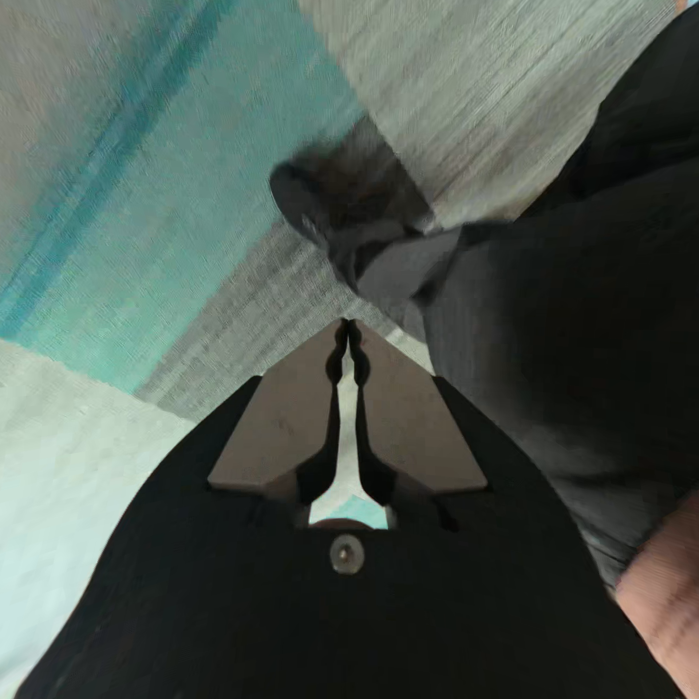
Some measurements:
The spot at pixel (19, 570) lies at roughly 100.9 cm from the camera.
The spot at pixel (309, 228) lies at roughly 65.2 cm from the camera.
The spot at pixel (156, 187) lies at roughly 60.7 cm from the camera.
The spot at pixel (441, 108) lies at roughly 66.4 cm from the camera.
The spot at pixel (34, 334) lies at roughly 68.2 cm from the camera.
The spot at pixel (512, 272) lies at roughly 26.1 cm from the camera.
